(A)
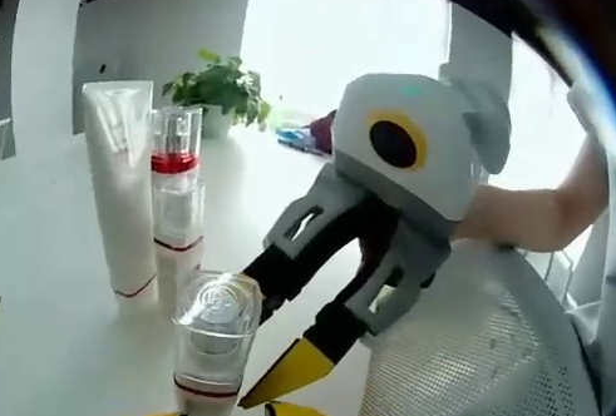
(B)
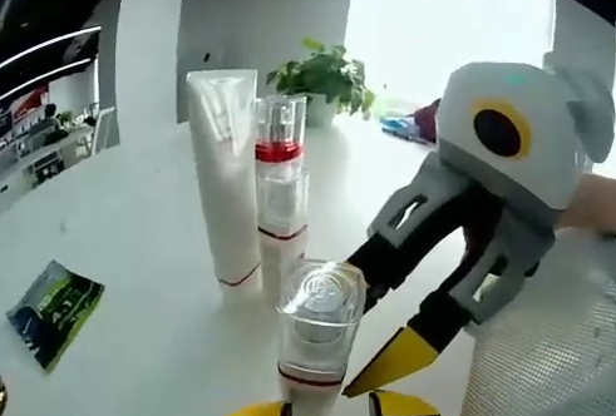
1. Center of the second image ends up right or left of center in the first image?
left
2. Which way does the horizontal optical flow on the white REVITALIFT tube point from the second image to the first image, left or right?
left
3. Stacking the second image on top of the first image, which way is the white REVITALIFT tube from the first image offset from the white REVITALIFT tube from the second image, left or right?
left
